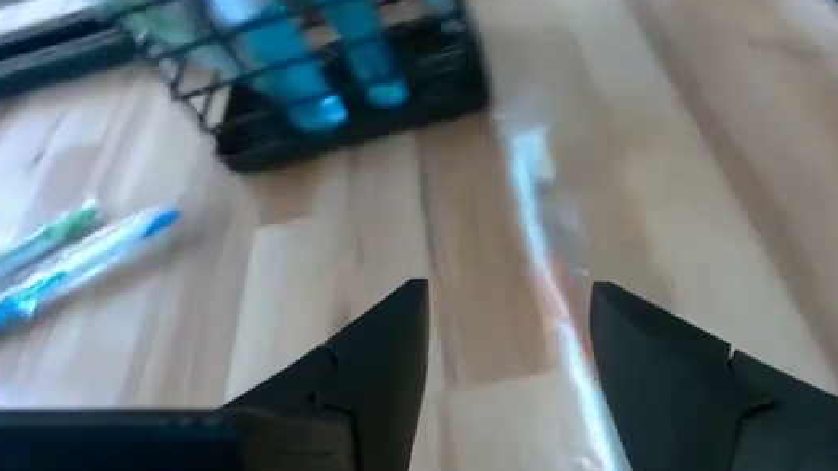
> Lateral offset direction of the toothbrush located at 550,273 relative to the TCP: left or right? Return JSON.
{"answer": "right"}
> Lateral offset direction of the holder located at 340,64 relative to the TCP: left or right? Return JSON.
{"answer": "left"}
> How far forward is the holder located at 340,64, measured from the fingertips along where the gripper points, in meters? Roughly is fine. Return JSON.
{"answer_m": 0.17}
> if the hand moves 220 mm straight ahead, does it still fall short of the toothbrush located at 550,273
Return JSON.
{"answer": false}
